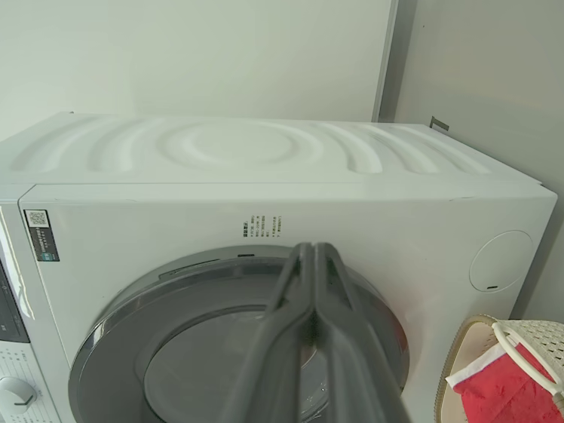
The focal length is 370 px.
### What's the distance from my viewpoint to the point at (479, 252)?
47.8 cm, roughly.

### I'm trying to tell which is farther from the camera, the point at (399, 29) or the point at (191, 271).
The point at (399, 29).

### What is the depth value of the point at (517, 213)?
The depth is 46.0 cm.

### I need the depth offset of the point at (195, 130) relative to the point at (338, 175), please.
Roughly 18.0 cm farther from the camera.

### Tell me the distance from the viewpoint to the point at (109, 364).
Depth: 46.0 cm.

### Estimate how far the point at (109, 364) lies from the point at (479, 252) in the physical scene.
50.1 cm or so.

